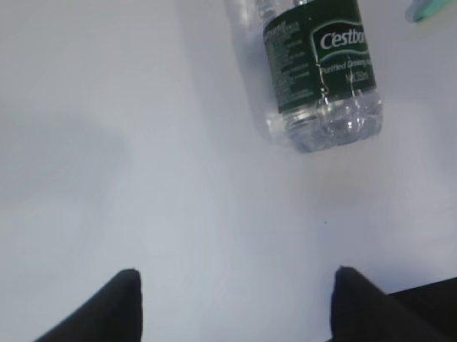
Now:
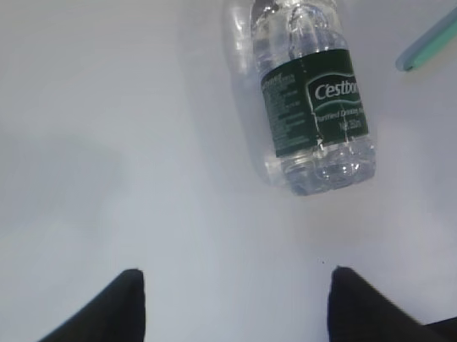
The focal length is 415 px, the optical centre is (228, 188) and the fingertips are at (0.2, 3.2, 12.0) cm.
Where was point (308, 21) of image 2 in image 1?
out of view
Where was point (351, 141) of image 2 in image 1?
[358, 95]
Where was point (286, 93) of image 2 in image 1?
[290, 43]
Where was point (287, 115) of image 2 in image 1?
[290, 67]
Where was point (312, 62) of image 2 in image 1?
[318, 8]
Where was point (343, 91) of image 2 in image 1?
[350, 40]
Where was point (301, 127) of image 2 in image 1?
[305, 79]
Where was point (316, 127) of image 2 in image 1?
[320, 79]
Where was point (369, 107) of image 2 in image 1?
[377, 61]
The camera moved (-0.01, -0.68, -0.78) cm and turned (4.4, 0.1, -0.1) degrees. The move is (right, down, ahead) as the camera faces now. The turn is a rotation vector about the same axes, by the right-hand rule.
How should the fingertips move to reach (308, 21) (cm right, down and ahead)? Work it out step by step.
Same point in image 1: out of view, so can't triangulate
Depth ≈ 25.1 cm
Right of the camera = (x − centre x) × depth ÷ focal length = (308 − 228) × 25.1 ÷ 415 = 4.8 cm
Down from the camera = (y − centre y) × depth ÷ focal length = (21 − 188) × 25.1 ÷ 415 = -10.1 cm
Offset = (right, down, depth) − fingertips = (4.8, -10.1, 25.1) − (0.2, 3.2, 12.0) = (4.6, -13.3, 13.1) cm
Would closing now pinch that exact spot? no
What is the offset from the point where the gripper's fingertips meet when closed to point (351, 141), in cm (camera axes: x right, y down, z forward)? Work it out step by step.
Same point in image 1: (358, 95)
Lens distortion: small
With the camera's turn undone = (358, 95) rotated by (-4.4, -0.1, 0.1) degrees = (356, 128)
Disparity in y = 128 − 141 = -13 px
Pixels from centre = 128 − 188 = -60 px
Depth = (focal length × move down − pixels from centre × move ahead) ÷ disparity = (415 × (-0.68) − (-60) × (-0.78)) ÷ (-13) = (-282.2 − 46.8) ÷ (-13) = -329 ÷ (-13) = 25.3 cm
Right of the camera = (x − centre x) × depth ÷ focal length = (351 − 228) × 25.3 ÷ 415 = 7.5 cm
Down from the camera = (y − centre y) × depth ÷ focal length = (141 − 188) × 25.3 ÷ 415 = -2.9 cm
Offset = (right, down, depth) − fingertips = (7.5, -2.9, 25.3) − (0.2, 3.2, 12.0) = (7.3, -6.1, 13.3) cm
Would closing now pinch that exact spot? no
